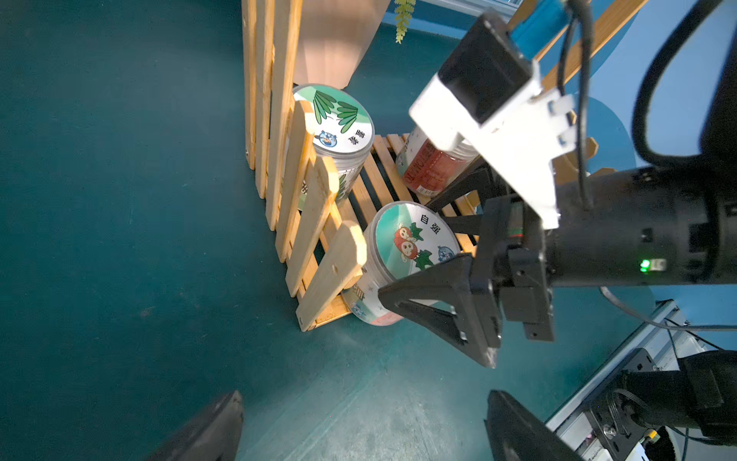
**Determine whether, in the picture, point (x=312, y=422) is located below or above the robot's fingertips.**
below

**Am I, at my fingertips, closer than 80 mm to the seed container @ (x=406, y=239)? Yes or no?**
no

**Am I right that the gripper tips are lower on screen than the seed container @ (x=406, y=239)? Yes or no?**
yes

